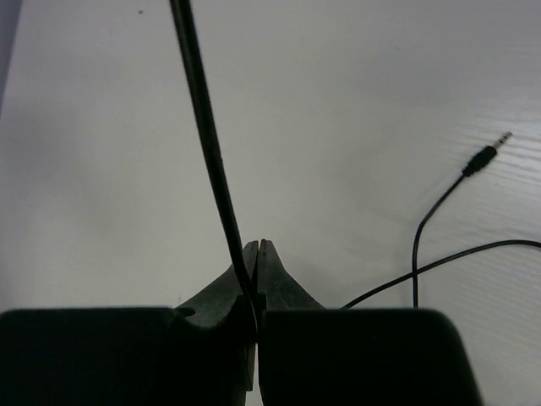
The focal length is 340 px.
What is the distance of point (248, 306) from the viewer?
8.0 centimetres

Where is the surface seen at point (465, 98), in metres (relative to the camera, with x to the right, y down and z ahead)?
(0.111, -0.061, 0.190)

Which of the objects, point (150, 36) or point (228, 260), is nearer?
point (228, 260)

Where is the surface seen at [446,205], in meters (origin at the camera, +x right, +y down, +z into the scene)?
(0.101, 0.000, 0.192)

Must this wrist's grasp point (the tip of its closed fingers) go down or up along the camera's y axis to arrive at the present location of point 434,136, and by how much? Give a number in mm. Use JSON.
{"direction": "up", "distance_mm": 60}

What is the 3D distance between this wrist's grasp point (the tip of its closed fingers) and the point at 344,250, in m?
0.090

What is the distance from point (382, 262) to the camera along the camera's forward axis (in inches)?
8.22

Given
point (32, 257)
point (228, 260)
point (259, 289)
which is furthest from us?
point (32, 257)

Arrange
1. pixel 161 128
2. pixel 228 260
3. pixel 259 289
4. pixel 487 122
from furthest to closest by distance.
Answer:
pixel 161 128, pixel 228 260, pixel 487 122, pixel 259 289

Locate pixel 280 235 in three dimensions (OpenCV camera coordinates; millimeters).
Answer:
(6, 22, 246)

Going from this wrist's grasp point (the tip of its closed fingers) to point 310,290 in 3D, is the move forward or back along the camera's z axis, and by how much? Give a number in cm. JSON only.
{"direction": "forward", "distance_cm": 8.3}

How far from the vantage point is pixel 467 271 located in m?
0.185

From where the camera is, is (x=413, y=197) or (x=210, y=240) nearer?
(x=413, y=197)

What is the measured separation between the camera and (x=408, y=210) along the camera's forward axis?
20.2 centimetres

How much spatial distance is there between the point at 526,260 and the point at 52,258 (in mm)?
464

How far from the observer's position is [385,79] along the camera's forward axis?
0.700 feet

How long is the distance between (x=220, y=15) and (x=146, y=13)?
0.338ft

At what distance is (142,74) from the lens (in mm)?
337

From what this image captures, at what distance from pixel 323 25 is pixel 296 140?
0.084 meters

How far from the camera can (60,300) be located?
1.285ft

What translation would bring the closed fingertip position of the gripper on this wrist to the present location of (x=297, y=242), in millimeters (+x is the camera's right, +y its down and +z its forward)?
(24, 7, 90)

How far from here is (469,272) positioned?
0.605 ft

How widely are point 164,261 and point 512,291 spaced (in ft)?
0.857

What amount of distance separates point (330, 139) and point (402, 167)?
0.053 m

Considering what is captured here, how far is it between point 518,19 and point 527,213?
10.5 cm

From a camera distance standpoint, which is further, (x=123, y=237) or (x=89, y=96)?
(x=89, y=96)

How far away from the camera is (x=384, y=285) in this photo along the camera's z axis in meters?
0.207
